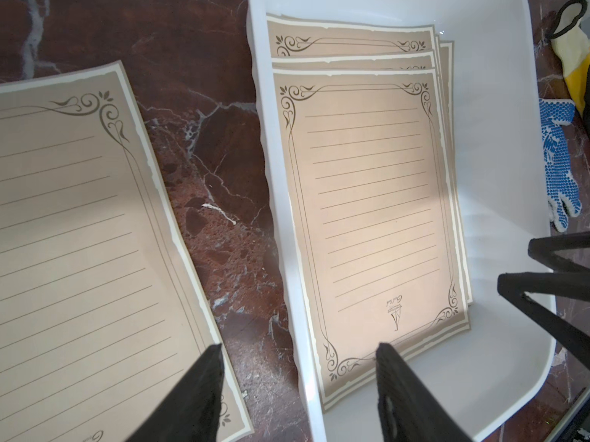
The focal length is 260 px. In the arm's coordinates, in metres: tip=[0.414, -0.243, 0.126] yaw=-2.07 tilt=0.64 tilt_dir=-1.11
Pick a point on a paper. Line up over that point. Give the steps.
Paper: pixel (76, 323)
Going straight down, the gripper lands at: (243, 288)
Offset right in the picture: about -0.101 m
Offset up in the picture: about -0.011 m
Picture right, in the arm's axes = (cos(yaw), sin(yaw)) = (cos(-2.07), sin(-2.07)) = (-0.479, -0.878)
Picture up, in the arm's axes = (-sin(yaw), cos(yaw)) = (0.878, -0.479)
Move = offset right * picture right + offset up * picture up = -0.101 * (-0.479, -0.878) + (-0.011) * (0.878, -0.479) = (0.039, 0.094) m
Goal = tip + move = (0.414, -0.243) + (0.039, 0.094) = (0.453, -0.149) m
Distance to move = sqrt(0.039^2 + 0.094^2) = 0.102 m
Lined up to begin with (within 0.02 m)? 0.102 >= 0.02, so no
